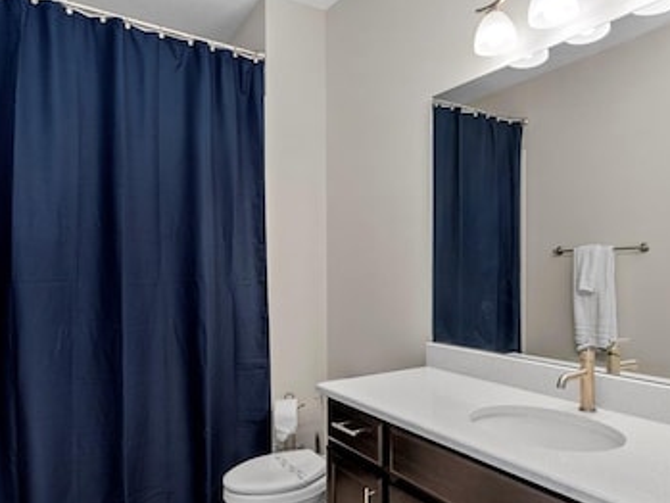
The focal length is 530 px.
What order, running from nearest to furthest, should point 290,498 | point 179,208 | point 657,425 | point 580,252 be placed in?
point 657,425, point 580,252, point 290,498, point 179,208

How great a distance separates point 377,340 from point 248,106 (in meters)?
1.31

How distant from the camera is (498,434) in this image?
4.44ft

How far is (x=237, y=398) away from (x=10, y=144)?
144 centimetres

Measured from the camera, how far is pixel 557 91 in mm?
1661

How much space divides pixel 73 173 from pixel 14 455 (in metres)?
1.15

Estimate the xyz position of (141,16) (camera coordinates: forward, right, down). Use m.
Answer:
(2.84, -1.00, -1.22)

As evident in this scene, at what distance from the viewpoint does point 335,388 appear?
1.77 m

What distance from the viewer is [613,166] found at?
4.93ft

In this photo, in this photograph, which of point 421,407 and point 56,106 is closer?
point 421,407

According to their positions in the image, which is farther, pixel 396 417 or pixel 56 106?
pixel 56 106

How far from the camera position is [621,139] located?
149cm

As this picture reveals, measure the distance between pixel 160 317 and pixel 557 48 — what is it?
1.90m

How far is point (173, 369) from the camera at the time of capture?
2415 millimetres

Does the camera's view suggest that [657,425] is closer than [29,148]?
Yes

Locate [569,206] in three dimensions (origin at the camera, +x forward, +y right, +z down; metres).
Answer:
(1.62, 0.74, -0.14)

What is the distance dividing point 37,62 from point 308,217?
52.5 inches

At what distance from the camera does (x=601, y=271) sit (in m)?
1.52

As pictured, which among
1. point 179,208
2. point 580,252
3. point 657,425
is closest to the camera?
point 657,425

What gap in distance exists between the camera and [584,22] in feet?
5.06

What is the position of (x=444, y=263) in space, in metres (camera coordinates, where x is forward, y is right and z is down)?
(2.08, 0.44, 0.05)

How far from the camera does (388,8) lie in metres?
2.36

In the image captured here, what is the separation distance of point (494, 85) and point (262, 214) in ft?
4.17
